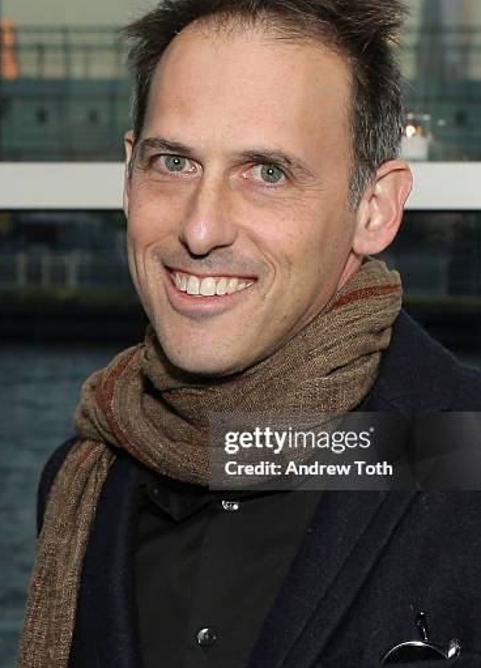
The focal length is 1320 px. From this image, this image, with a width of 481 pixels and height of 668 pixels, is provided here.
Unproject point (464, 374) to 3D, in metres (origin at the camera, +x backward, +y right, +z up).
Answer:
(-1.67, 0.28, -0.05)

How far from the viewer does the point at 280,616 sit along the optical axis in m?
1.54

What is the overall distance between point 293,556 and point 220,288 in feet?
1.18

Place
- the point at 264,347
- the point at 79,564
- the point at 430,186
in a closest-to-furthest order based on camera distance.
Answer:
the point at 264,347 < the point at 79,564 < the point at 430,186

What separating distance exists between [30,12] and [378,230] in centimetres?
95

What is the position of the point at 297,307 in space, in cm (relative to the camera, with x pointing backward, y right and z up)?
(-156, 7, 3)

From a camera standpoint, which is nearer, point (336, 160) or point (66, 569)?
point (336, 160)

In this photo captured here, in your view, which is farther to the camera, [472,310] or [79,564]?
[472,310]

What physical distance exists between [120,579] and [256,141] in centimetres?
62

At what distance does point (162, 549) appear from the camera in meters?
1.77

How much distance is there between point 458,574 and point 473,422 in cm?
20

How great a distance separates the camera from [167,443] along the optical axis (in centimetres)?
172

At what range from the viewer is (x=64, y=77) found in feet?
7.69

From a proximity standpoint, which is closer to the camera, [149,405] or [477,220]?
[149,405]

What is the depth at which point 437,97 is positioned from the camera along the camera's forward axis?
2.31 m

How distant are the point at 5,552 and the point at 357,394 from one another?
4.66ft

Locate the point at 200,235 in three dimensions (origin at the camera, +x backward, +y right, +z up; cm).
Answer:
(-150, -5, 11)

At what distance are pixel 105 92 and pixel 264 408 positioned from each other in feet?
3.08

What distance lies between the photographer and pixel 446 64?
7.50 feet

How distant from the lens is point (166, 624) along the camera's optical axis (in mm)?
1692

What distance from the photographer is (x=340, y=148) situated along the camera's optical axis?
1.57 meters

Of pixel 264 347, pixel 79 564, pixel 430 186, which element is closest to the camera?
pixel 264 347

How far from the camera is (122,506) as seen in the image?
183 cm
